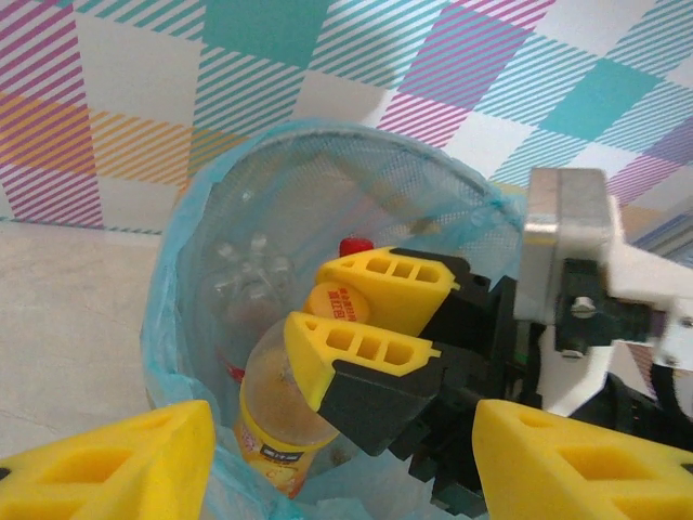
[request] How far is the orange bottle at <276, 417> located from the surface at <626, 88> (inches)?
[reply] 18.3 inches
[request] Work out how far the surface at <457, 302> is from the camera's viewpoint. In inches, please.
[reply] 7.1 inches
[request] Does the orange bottle at <276, 417> sit beyond the 4 inches mark from the camera? (Y/N)
[reply] Y
